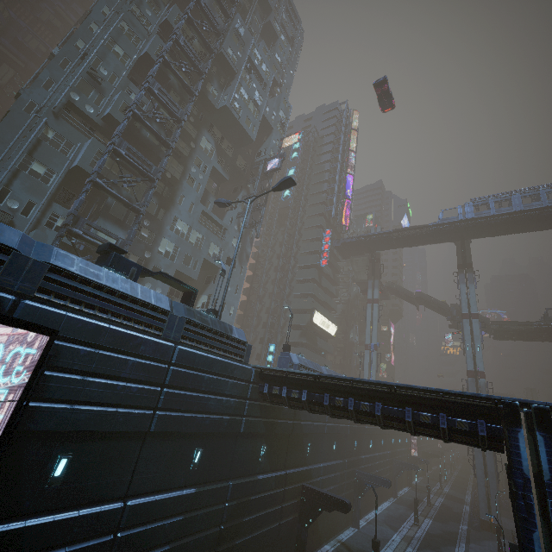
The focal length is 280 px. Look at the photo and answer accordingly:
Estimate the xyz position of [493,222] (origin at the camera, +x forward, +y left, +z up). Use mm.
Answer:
(43438, -34275, 8348)

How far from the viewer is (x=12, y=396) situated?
816 cm

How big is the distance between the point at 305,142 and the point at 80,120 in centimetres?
5463

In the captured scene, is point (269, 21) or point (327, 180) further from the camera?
point (327, 180)

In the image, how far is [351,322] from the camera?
67.6 meters

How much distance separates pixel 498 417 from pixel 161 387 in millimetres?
13922

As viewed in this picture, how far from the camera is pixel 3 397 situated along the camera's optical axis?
8125mm

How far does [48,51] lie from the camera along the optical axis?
49.6 meters

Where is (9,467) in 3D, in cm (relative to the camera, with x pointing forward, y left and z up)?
(810, 784, -563)

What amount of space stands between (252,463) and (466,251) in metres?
50.1

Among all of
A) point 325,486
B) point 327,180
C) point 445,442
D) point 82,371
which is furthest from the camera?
point 327,180

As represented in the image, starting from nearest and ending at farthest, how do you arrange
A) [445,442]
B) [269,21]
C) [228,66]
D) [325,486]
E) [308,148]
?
1. [445,442]
2. [325,486]
3. [228,66]
4. [269,21]
5. [308,148]

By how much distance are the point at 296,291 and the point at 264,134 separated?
27.3 meters

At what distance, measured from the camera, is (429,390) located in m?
12.9

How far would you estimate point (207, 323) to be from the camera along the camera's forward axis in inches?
595

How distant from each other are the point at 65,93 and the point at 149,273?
61.8 feet

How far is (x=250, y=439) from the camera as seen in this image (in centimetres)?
1678

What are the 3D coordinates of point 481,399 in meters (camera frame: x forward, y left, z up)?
(12.62, -9.40, -5.66)

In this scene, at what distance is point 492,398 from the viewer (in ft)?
38.1

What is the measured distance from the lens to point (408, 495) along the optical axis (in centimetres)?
4375

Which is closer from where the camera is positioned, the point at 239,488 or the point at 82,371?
the point at 82,371

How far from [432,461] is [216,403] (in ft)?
307

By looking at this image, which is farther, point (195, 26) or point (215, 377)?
point (195, 26)
